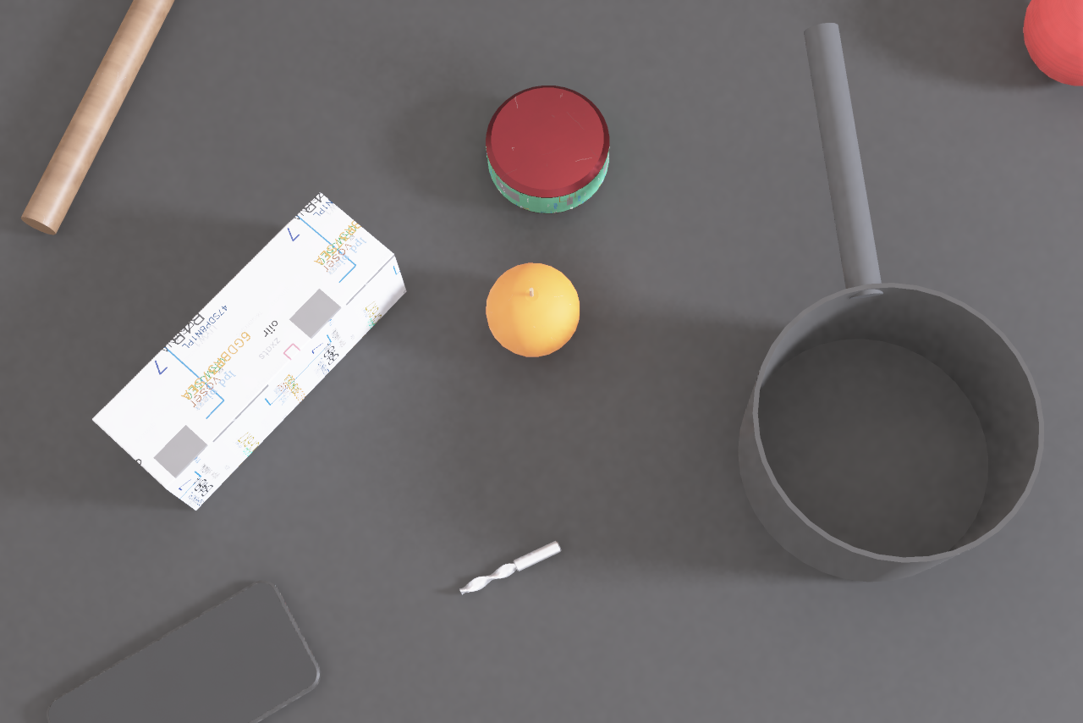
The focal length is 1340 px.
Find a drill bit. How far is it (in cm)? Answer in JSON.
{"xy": [514, 566], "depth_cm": 85.4}
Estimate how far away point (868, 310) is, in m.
0.847
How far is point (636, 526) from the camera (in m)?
0.867
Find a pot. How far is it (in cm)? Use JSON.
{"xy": [883, 400], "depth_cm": 88.4}
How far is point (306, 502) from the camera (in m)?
0.876
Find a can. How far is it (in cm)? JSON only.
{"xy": [547, 149], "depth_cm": 91.0}
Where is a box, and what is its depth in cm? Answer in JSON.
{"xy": [254, 351], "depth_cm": 83.5}
